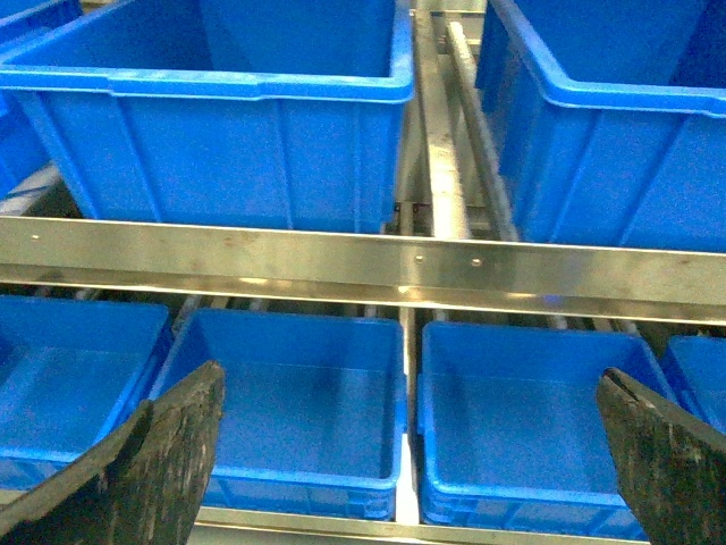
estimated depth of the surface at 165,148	16 inches
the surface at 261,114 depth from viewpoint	15 inches
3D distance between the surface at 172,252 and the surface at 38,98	7 inches
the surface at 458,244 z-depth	15 inches
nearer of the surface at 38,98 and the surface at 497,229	The surface at 38,98
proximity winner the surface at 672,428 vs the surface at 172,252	The surface at 672,428
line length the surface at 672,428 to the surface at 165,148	17 inches
